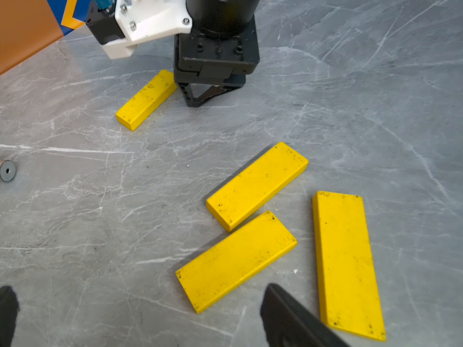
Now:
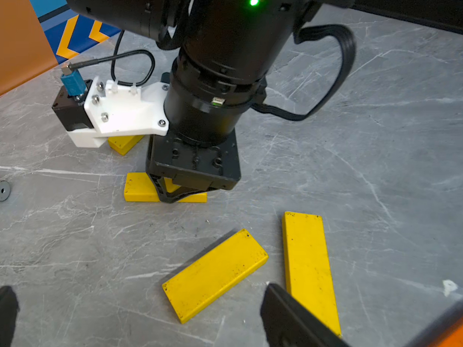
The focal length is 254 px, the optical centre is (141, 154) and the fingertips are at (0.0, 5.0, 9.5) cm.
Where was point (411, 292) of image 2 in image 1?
out of view
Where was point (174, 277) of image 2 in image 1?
[189, 263]
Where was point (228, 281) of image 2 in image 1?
[249, 269]
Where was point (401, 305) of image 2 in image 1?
[460, 300]
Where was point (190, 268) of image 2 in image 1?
[207, 254]
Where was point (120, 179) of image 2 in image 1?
[130, 156]
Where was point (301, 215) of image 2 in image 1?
[337, 195]
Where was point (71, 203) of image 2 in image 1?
[78, 183]
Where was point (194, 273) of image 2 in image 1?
[211, 260]
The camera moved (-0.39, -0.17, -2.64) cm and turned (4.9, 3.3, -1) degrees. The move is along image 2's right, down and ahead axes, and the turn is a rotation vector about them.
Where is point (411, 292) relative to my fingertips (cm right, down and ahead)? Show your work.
Same point in image 1: out of view, so can't triangulate
Estimated depth ≈ 19.5 cm
Right of the camera ≈ 20.9 cm
Down from the camera ≈ 10.0 cm
From the fingertips = (right, down, depth) - fingertips = (20.9, 10.0, 19.5) - (0.0, 5.0, 9.5) = (20.9, 5.0, 10.0) cm
If I closed now, would that point be between the fingertips? no
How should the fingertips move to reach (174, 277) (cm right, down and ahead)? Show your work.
Same point in image 1: (189, 263)
Lens distortion: small, but non-square pixels can throw off triangulation
Estimated depth ≈ 22.1 cm
Right of the camera ≈ 2.9 cm
Down from the camera ≈ 10.1 cm
From the fingertips = (right, down, depth) - fingertips = (2.9, 10.1, 22.1) - (0.0, 5.0, 9.5) = (2.9, 5.1, 12.6) cm
If I closed now, would that point be between the fingertips? no
